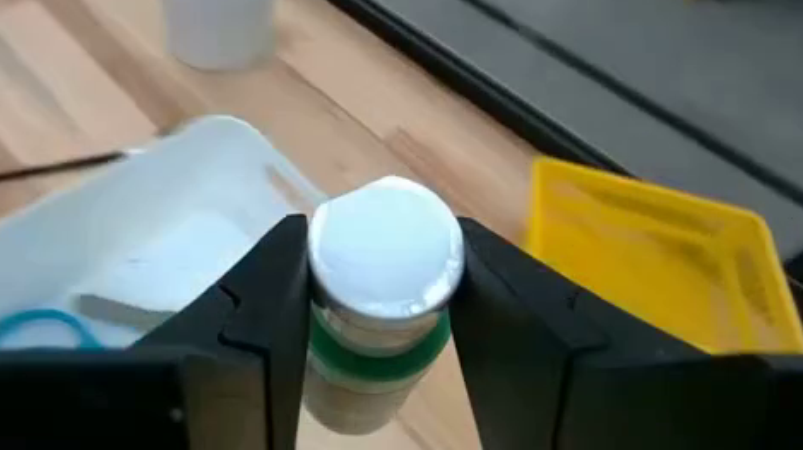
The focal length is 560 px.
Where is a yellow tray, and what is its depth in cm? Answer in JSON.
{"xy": [663, 250], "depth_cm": 39.2}
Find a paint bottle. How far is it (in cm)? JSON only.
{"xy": [386, 238], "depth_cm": 9.1}
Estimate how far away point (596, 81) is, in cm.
188.2
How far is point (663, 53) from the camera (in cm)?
203.5
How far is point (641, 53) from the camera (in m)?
2.020
